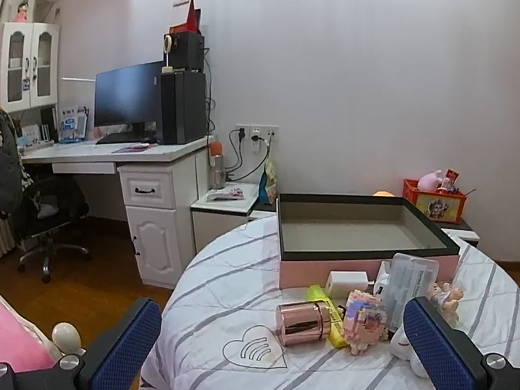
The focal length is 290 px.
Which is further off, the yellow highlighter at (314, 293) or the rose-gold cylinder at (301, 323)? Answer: yellow highlighter
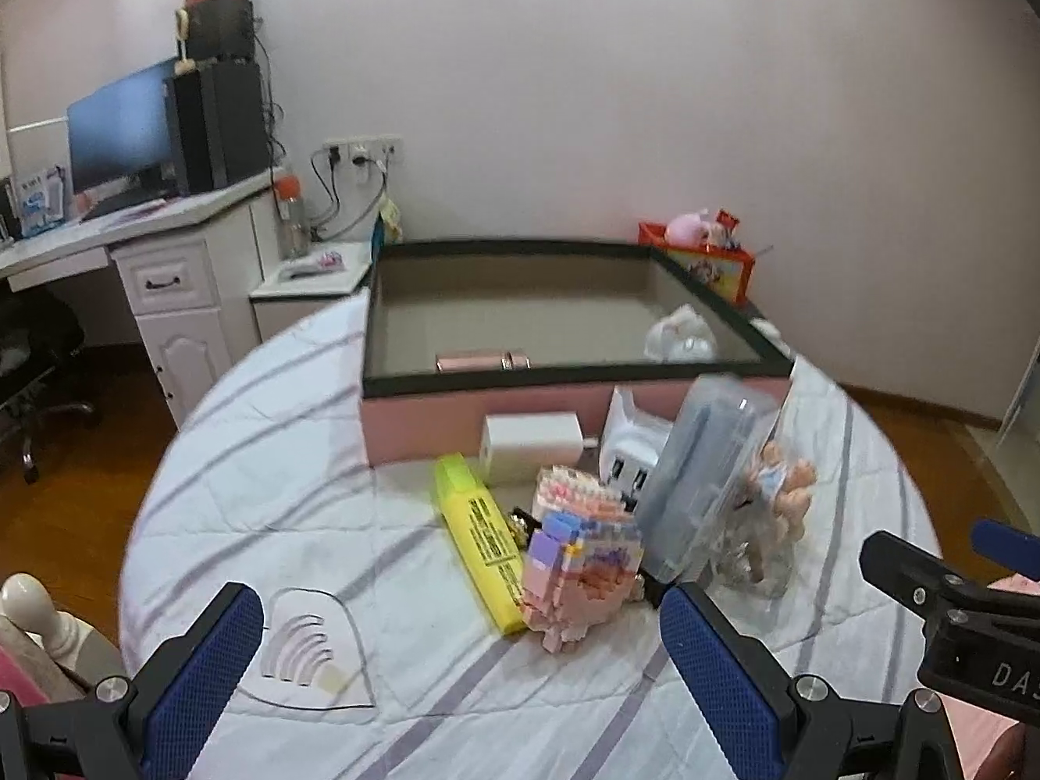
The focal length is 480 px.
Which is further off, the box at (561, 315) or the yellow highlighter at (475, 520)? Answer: box
